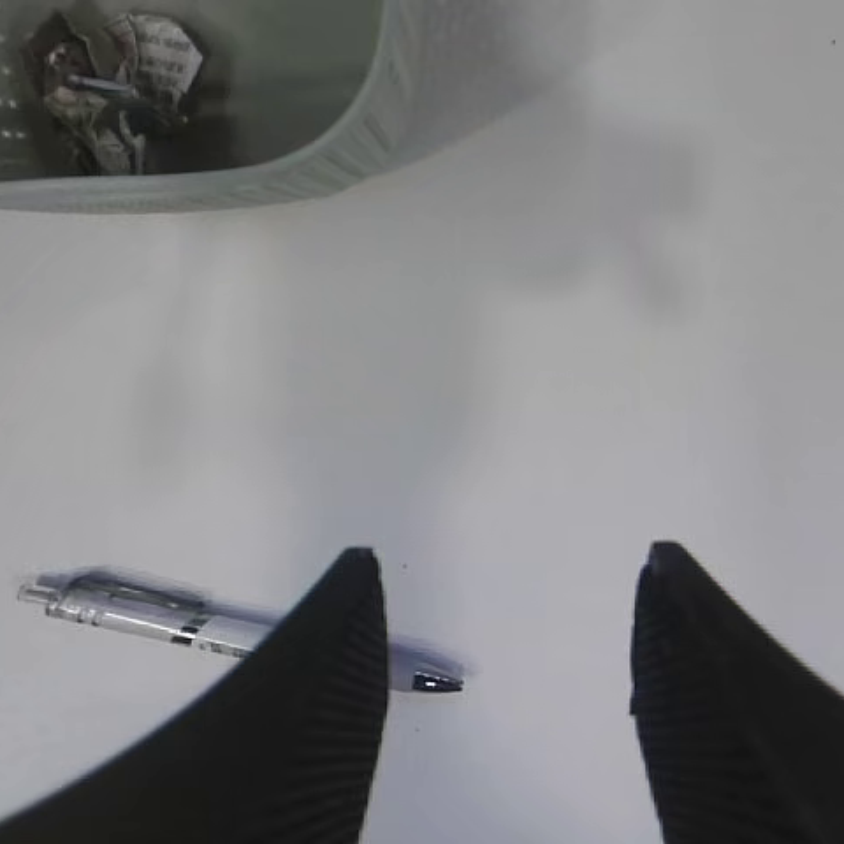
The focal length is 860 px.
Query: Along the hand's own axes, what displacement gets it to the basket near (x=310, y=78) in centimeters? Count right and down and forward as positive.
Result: -6.0, -4.8, 20.0
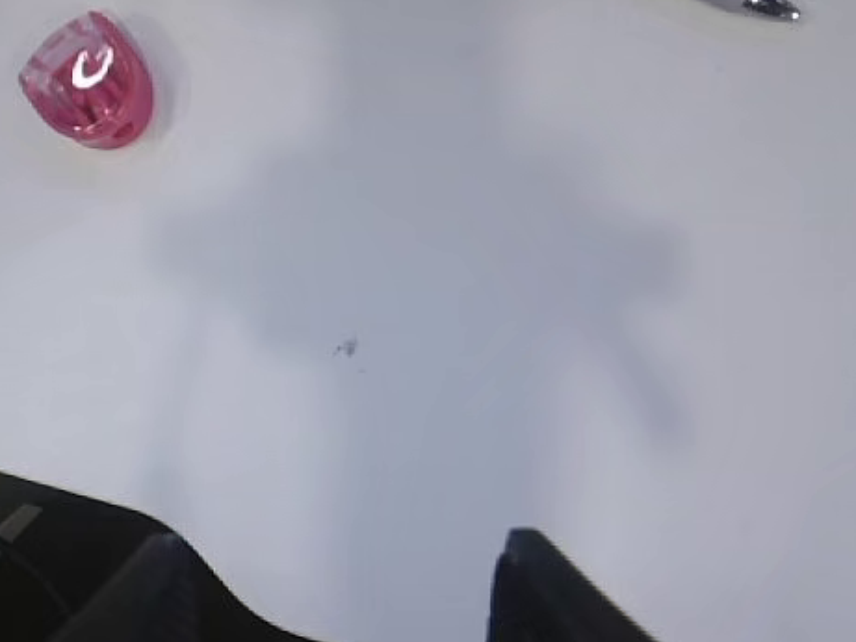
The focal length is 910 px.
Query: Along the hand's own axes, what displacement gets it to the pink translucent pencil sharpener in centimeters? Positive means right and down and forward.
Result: -7.5, -3.4, 20.8
